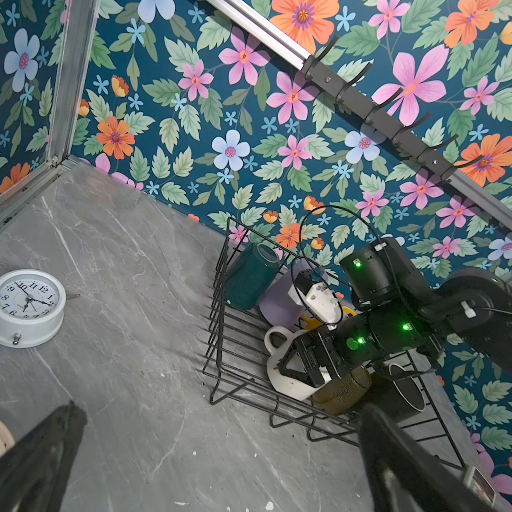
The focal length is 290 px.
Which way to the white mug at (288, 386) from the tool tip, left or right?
right
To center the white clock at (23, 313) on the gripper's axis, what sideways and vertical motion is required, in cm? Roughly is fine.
left: 23 centimeters, down: 12 centimeters
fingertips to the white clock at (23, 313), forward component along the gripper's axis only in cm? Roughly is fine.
22 centimeters
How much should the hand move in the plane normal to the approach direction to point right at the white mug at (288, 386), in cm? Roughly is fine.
right: 12 centimeters, down: 29 centimeters
